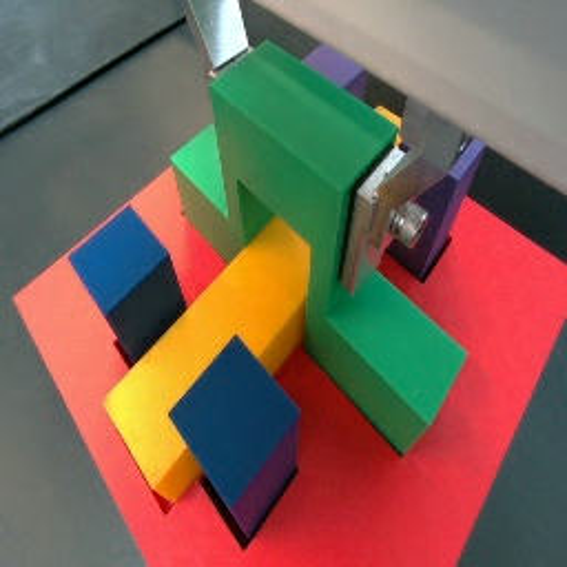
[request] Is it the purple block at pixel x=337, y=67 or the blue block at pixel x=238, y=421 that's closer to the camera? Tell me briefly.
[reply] The blue block sits closer.
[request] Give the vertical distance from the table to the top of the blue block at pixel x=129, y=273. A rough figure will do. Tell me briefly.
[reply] Its top is 108 mm up.
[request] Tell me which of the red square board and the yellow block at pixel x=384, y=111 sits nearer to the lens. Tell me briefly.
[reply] That's the red square board.
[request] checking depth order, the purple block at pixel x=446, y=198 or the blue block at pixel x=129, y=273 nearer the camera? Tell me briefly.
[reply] That would be the blue block.
